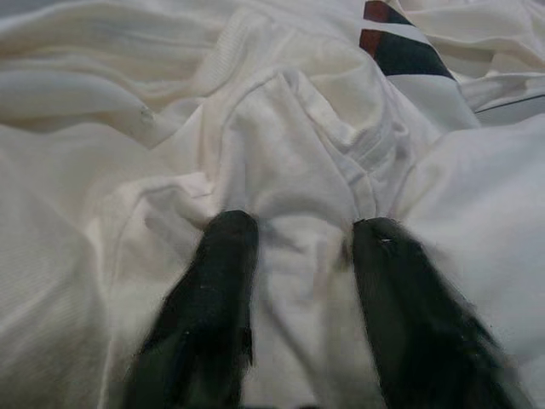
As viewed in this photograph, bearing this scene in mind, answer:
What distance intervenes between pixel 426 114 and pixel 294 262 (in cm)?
8.6

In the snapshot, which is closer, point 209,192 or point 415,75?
point 209,192

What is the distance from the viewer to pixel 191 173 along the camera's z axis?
10.7cm

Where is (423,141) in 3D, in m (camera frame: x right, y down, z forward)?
(0.054, -0.024, 0.123)

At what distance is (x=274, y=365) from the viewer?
0.08 m

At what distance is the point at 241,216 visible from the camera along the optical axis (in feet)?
0.32

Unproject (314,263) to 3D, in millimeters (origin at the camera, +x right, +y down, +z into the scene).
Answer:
(11, 15, 96)

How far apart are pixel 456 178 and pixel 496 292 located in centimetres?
3.7

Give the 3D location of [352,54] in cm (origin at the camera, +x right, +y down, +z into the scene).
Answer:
(2.7, -5.5, 12.0)

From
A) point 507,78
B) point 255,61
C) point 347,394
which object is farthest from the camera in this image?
point 507,78

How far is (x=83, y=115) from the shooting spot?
0.342 feet

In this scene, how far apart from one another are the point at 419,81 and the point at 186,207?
11.4 cm

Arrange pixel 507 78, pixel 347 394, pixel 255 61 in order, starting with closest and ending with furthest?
pixel 347 394 → pixel 255 61 → pixel 507 78

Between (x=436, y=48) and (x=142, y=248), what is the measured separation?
0.19 m

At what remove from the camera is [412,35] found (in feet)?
0.56

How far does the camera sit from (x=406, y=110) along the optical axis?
5.23 inches

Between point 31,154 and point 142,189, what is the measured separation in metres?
0.03

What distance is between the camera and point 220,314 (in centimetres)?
6.2

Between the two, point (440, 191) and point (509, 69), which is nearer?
point (440, 191)

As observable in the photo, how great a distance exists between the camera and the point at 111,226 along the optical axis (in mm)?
87

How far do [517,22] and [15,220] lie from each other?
25.1 centimetres

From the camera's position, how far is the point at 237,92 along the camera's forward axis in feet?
0.36

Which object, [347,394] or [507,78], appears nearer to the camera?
[347,394]
